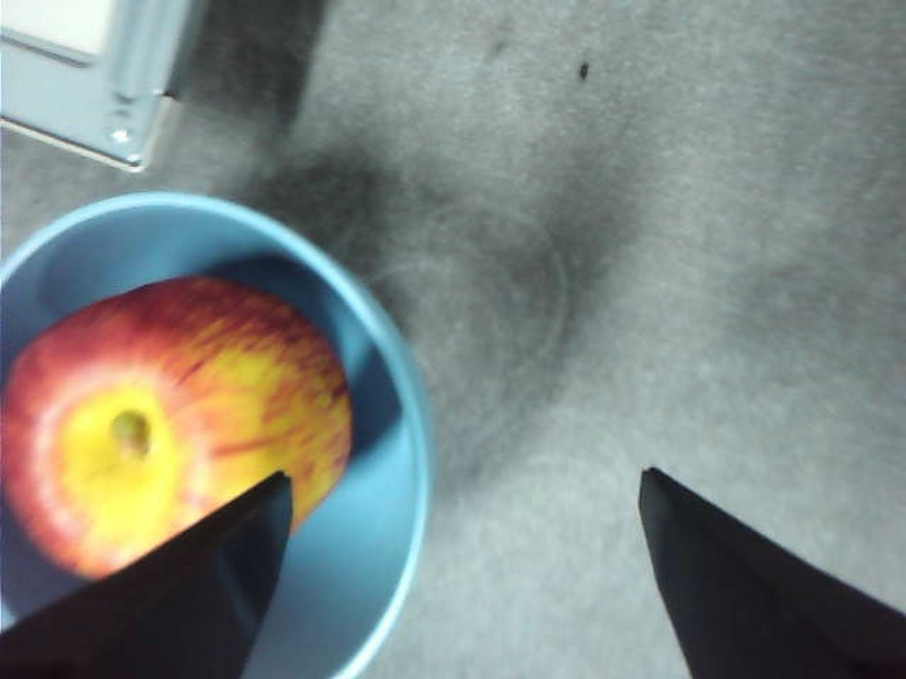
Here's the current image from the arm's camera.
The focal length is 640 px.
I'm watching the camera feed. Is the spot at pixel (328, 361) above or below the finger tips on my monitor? Above.
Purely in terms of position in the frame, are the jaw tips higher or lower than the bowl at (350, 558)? Higher.
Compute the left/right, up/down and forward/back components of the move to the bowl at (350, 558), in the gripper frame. Left by 3.1 cm, down by 4.4 cm, forward by 3.3 cm.
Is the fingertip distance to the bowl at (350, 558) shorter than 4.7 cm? No.
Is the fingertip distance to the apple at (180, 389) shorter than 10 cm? Yes.
